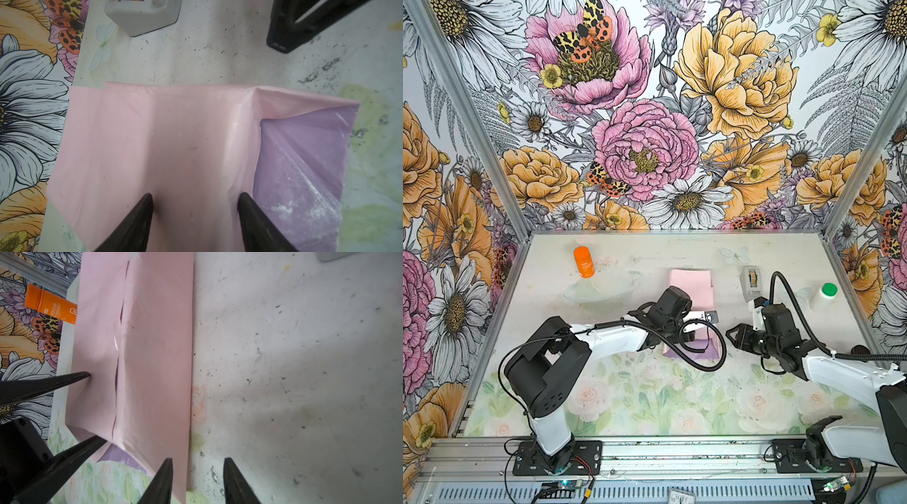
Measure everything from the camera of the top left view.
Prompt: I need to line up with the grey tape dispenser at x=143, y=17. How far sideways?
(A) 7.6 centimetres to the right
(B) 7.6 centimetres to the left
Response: (B)

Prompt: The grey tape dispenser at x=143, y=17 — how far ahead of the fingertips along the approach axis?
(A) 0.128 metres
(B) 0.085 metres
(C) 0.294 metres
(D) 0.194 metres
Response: (D)

